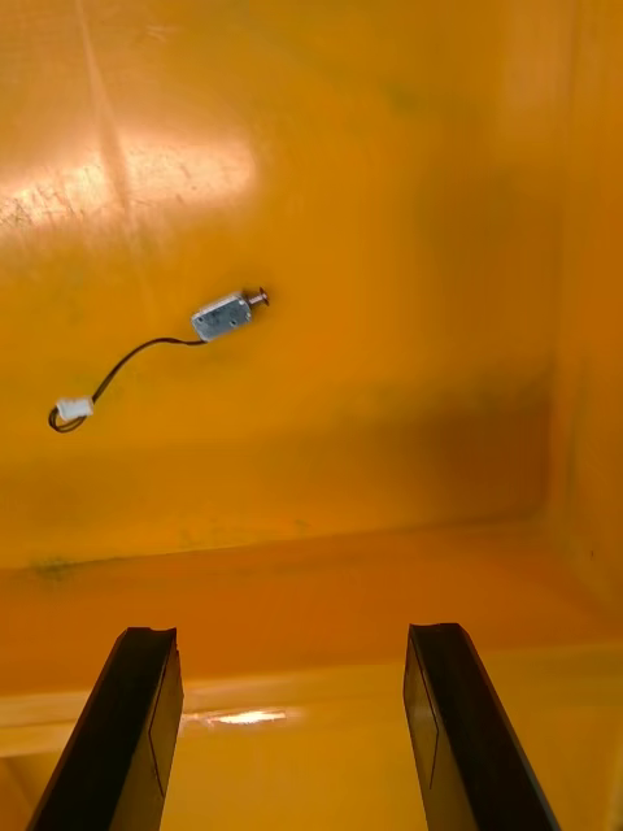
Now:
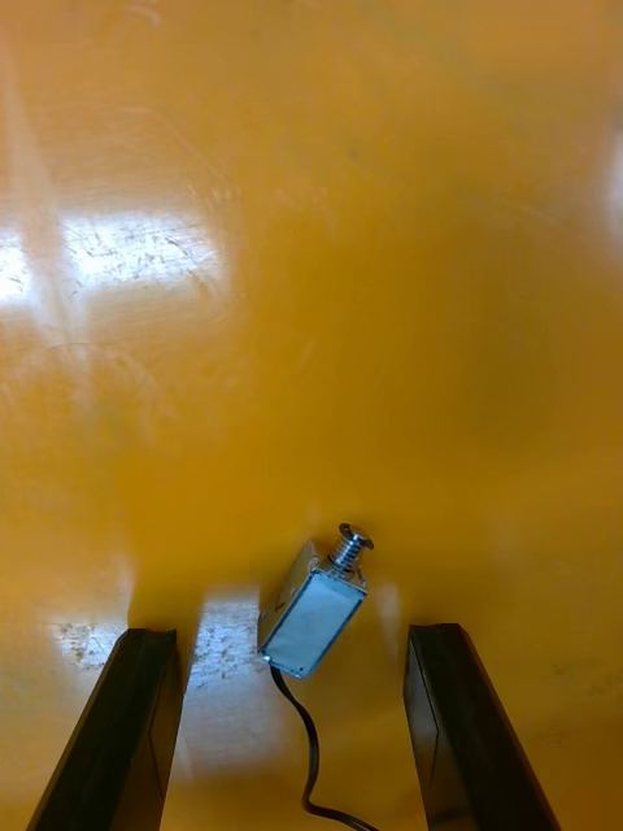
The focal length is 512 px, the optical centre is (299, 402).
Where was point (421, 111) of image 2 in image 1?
[285, 80]
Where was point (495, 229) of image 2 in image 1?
[326, 140]
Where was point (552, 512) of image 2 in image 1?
[367, 294]
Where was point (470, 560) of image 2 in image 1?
[325, 320]
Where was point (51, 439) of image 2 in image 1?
[113, 248]
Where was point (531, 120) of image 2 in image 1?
[340, 83]
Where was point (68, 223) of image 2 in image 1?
[120, 137]
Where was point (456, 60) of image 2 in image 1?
[301, 54]
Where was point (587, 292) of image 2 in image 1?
[375, 173]
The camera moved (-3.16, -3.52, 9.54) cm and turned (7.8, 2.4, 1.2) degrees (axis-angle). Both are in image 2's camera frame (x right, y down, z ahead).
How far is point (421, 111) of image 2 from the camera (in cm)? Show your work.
Match in image 1: (285, 80)
Lens distortion: small
Without the rotation = (285, 80) rotated by (-7.8, -2.4, -1.2) degrees = (260, 170)
Shift in x = 260 - 421 = -161 px
Pixels from centre = 260 - 299 = -39 px
Depth = (focal length × move right - pixels from centre × move ahead) / shift = (512 × (-3.16) - (-39) × 9.54) / (-161) = (-1617.92 - (-372.06)) / (-161) = -1245.86 / (-161) = 7.7 cm
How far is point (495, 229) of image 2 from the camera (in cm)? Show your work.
Match in image 1: (326, 140)
Lens distortion: small
Without the rotation = (326, 140) rotated by (-7.8, -2.4, -1.2) degrees = (299, 223)
Shift in x = 299 - 495 = -196 px
Pixels from centre = 299 - 299 = 0 px
Depth = (focal length × move right - pixels from centre × move ahead) / shift = (512 × (-3.16) - 0 × 9.54) / (-196) = (-1617.92 - 0) / (-196) = -1617.92 / (-196) = 8.3 cm
